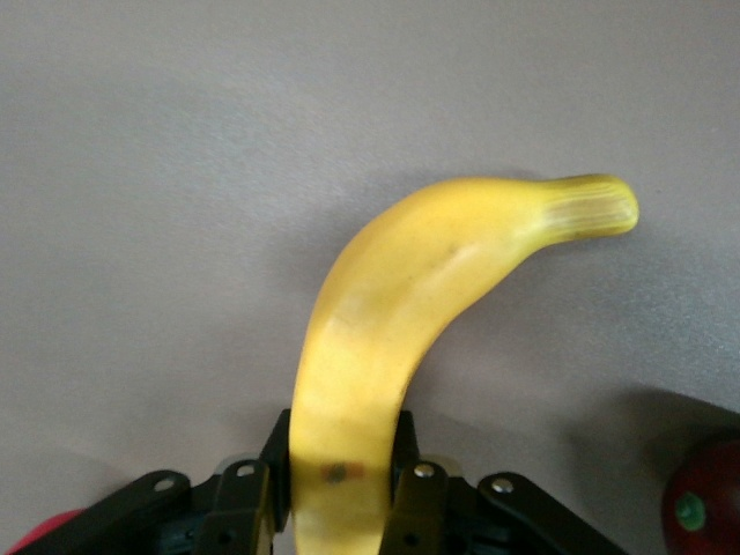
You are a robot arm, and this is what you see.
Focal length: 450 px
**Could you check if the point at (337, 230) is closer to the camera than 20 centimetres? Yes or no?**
yes

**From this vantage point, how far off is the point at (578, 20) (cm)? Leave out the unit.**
14.4

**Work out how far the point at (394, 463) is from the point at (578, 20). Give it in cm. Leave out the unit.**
15.0

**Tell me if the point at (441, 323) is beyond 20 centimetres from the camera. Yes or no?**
no

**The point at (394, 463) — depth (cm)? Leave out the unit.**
12.9

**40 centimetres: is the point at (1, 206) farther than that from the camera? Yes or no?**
no

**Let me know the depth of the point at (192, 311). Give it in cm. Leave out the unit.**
17.3

